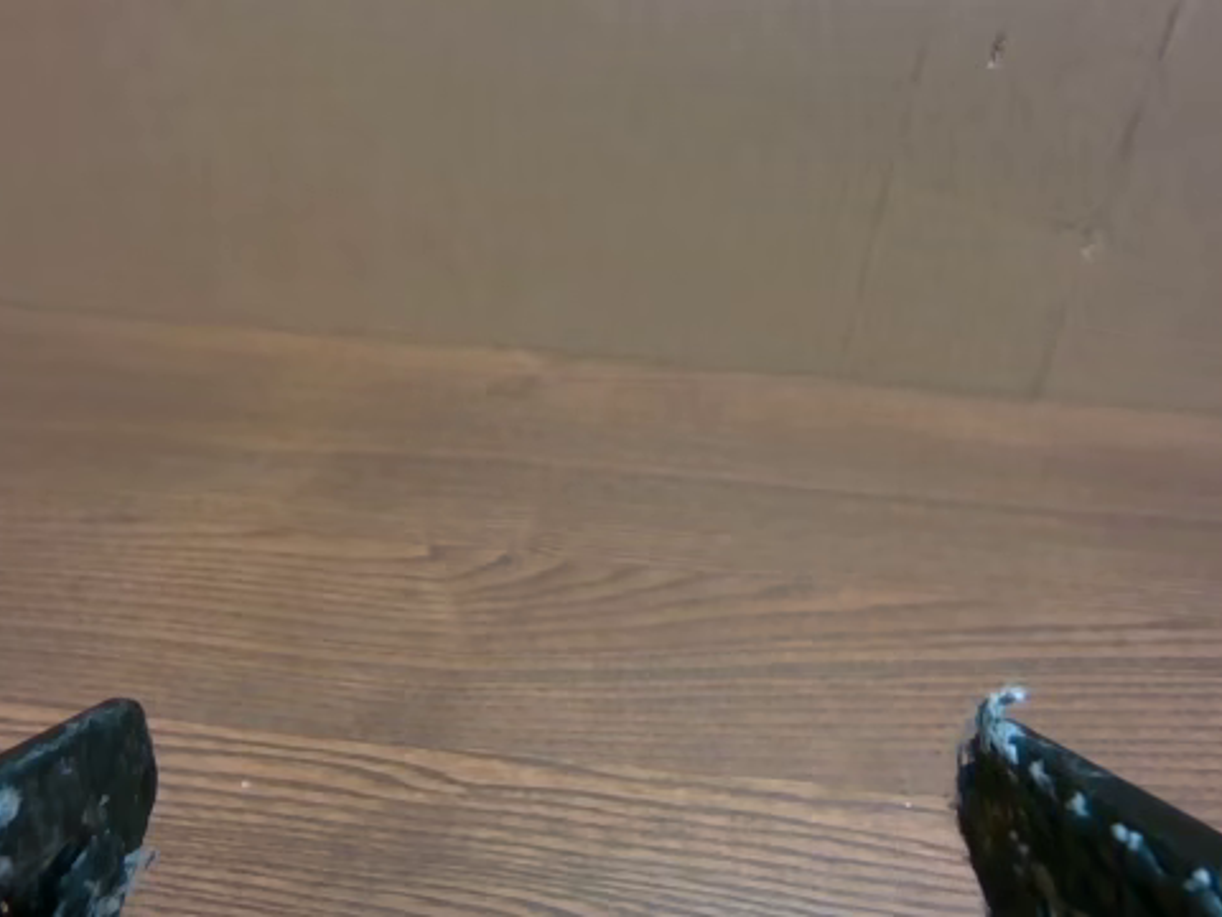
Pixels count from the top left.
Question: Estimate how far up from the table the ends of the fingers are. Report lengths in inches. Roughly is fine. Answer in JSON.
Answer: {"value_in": 6}

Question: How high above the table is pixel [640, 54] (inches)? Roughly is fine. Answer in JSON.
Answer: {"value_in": 8}

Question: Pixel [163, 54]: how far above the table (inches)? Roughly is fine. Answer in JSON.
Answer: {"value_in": 7}

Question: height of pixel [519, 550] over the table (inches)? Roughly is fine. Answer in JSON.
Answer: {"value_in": 0}

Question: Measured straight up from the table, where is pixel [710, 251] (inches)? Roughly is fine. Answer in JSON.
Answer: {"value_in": 3}

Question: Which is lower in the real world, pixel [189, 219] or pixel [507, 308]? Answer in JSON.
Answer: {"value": "pixel [507, 308]"}

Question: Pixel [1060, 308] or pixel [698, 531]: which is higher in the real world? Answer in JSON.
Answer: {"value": "pixel [1060, 308]"}

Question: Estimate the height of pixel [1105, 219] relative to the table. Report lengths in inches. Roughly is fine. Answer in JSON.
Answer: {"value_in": 5}

